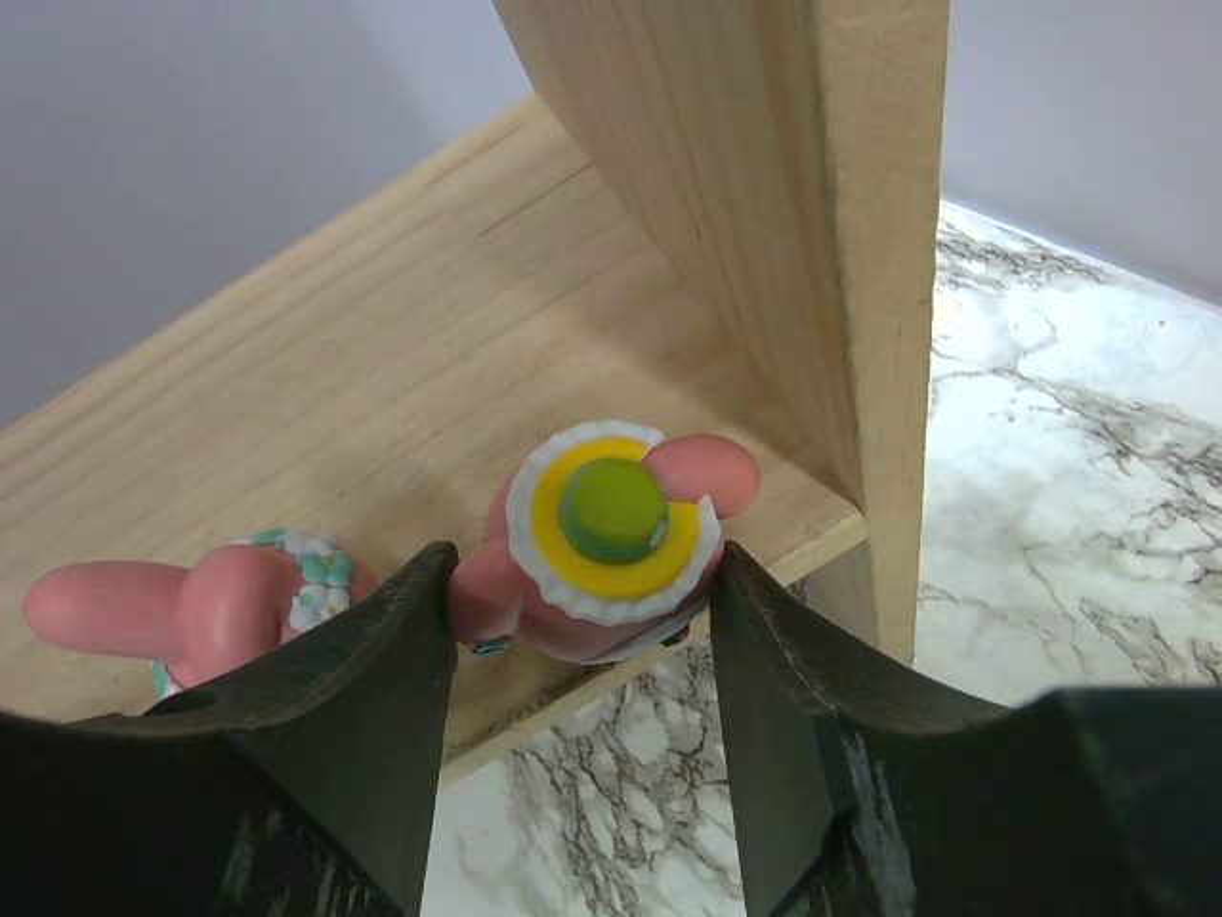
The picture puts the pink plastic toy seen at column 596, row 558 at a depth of 0.125 m.
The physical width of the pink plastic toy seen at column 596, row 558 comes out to 0.040 m.
